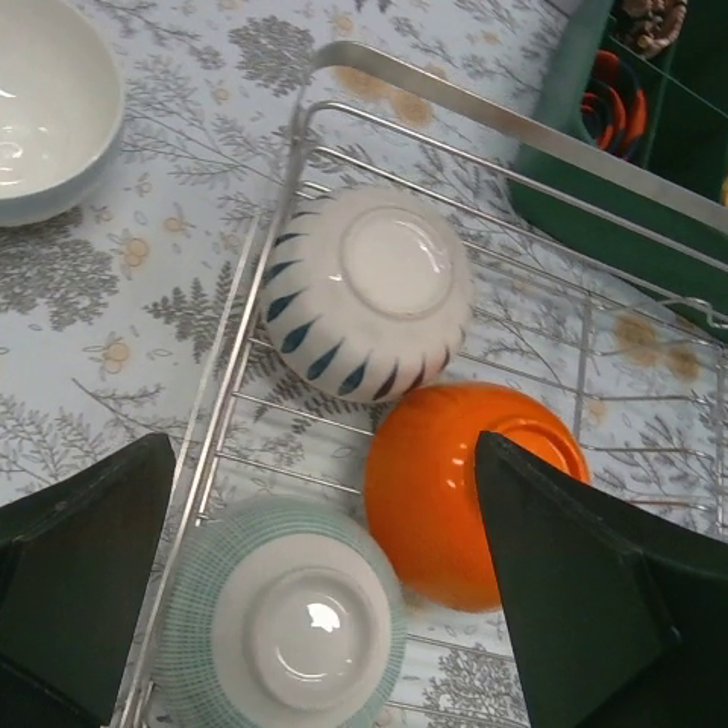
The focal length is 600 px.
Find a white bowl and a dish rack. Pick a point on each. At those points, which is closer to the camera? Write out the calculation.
White bowl: at (366, 291), depth ~ 26.2 cm
Dish rack: at (693, 431), depth ~ 40.1 cm
Comparison: 26.2 < 40.1
Closer: white bowl
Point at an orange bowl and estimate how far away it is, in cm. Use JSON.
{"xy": [420, 476], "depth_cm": 26.4}
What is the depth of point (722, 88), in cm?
42.2
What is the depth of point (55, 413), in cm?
28.4
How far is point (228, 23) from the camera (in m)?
0.378
